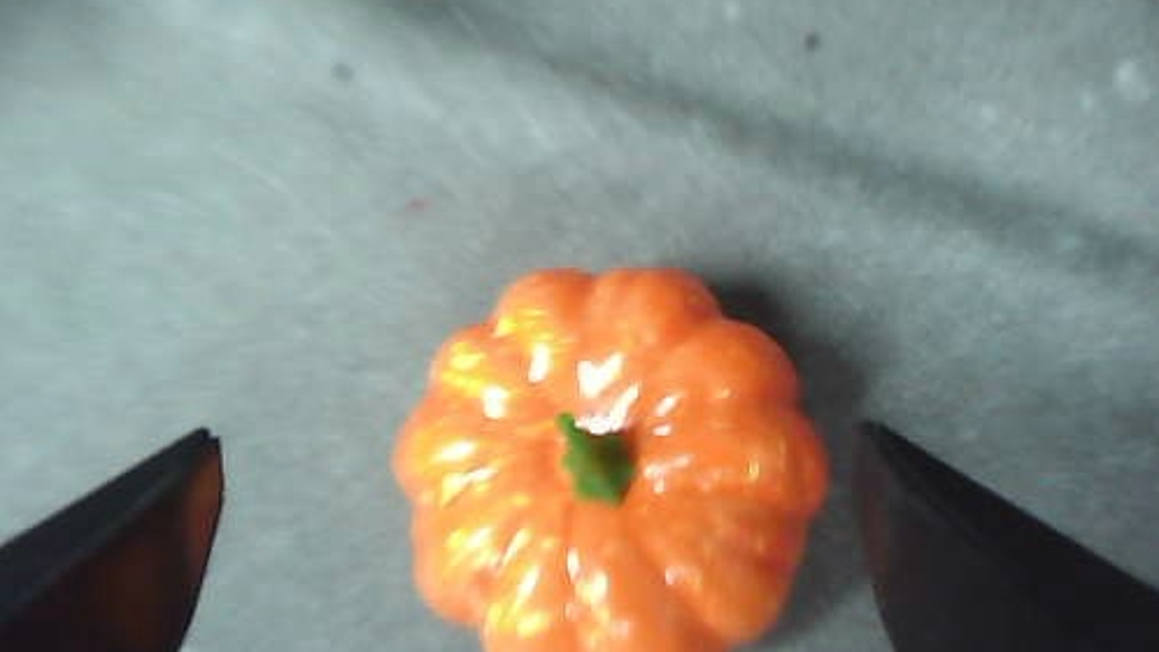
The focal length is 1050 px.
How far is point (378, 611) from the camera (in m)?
0.23
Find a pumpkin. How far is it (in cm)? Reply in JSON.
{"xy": [613, 480], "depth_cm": 17.1}
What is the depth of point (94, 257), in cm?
27.3
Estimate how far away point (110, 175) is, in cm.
27.8
